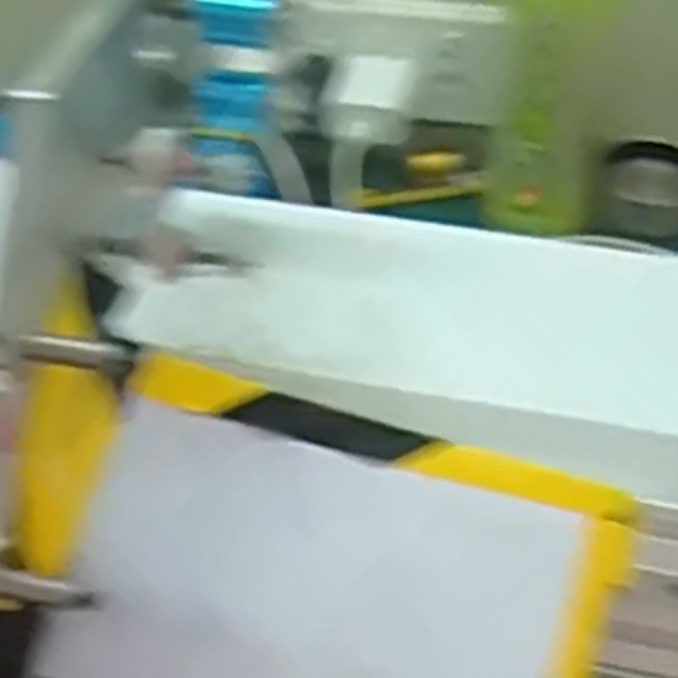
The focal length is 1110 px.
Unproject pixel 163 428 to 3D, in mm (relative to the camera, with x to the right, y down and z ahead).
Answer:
(-65, 34, 412)

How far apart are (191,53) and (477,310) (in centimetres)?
15.8

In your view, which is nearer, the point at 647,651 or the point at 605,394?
the point at 647,651

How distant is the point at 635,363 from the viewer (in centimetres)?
44.9

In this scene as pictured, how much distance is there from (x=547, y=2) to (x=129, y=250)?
1.023 feet

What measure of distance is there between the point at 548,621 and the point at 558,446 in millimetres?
81

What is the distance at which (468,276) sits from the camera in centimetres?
47.9

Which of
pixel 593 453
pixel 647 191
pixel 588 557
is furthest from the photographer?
pixel 647 191

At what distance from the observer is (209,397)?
413 mm

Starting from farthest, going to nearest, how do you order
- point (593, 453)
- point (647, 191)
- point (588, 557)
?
point (647, 191)
point (593, 453)
point (588, 557)

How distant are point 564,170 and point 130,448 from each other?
409 millimetres

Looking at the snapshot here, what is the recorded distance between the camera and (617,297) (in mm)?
475

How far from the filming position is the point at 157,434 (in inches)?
16.20

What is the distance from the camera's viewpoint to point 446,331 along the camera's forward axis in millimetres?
460

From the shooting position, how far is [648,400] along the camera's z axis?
43.6cm

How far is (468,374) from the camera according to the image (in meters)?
0.450

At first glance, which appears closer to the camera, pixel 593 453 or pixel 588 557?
pixel 588 557

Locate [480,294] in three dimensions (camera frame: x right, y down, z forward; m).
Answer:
(0.060, -0.018, 0.473)

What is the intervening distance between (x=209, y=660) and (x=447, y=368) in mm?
150

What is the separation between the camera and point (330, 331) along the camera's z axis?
1.489ft

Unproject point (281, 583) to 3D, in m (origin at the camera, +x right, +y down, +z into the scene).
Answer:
(-0.021, 0.088, 0.394)

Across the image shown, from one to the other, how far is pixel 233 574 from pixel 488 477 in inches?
3.90

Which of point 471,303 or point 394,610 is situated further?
point 471,303
